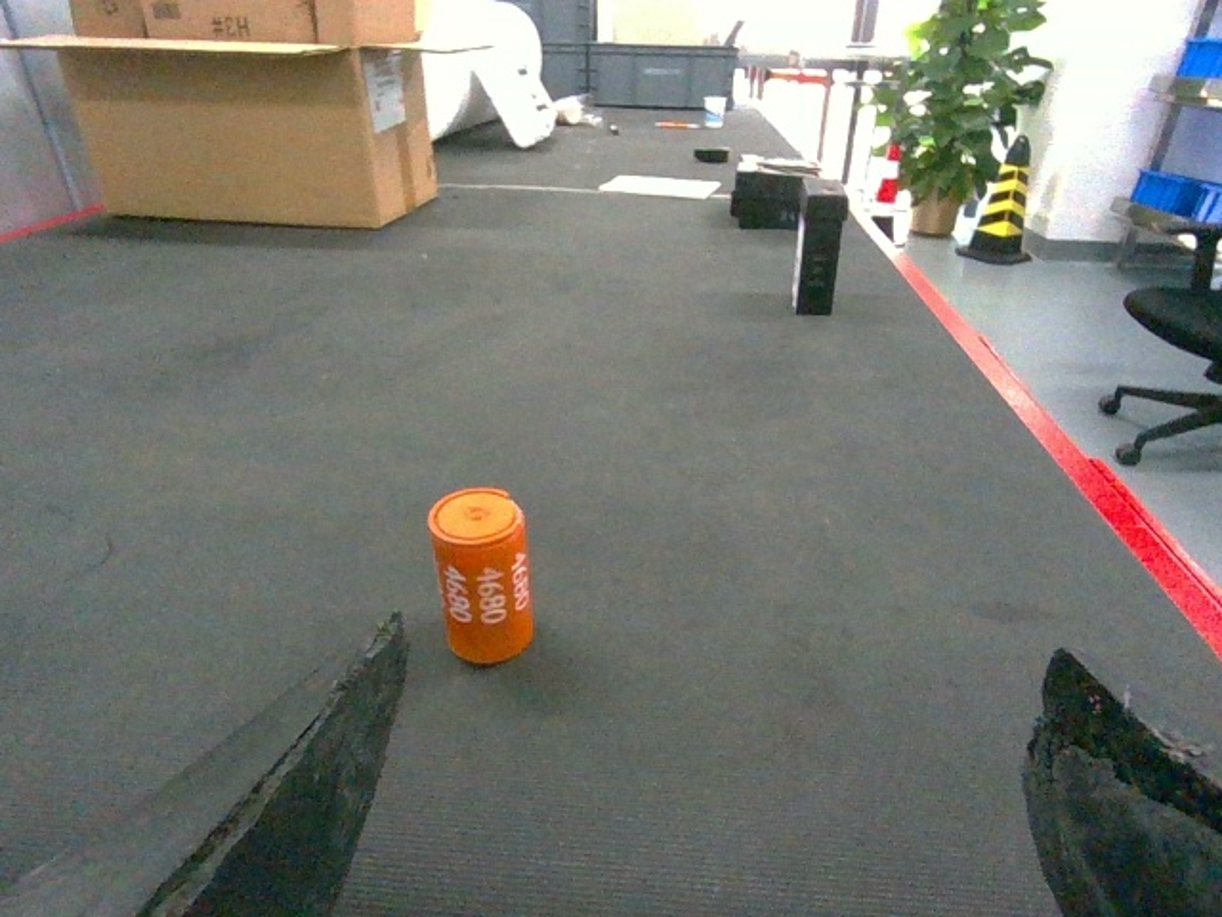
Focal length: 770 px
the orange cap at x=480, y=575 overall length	3.6 in
